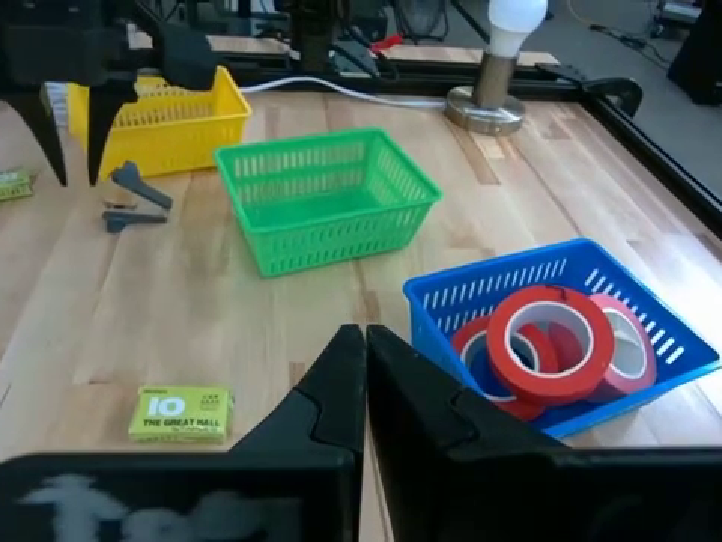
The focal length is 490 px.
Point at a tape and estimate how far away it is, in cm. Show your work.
Location: (537, 306)
Edges: (489, 346), (612, 346)
Size in the image = 612 − 489 = 123 px
Real size ≈ 6.0 cm
Distance from the camera = focal length × real size / size in the image = 490 × 6.0 / 123 = 23.9 cm
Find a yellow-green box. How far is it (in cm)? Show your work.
Location: (184, 414)
Edges: (134, 414), (230, 414)
Size in the image = 230 − 134 = 96 px
Real size ≈ 5.3 cm
Distance from the camera = focal length × real size / size in the image = 490 × 5.3 / 96 = 27.1 cm
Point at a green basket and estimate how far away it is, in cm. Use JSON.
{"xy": [334, 194], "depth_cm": 45.3}
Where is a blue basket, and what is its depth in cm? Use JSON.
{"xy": [455, 294], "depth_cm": 31.7}
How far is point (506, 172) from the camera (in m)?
0.511
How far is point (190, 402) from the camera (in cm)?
27.6
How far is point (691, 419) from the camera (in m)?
0.309
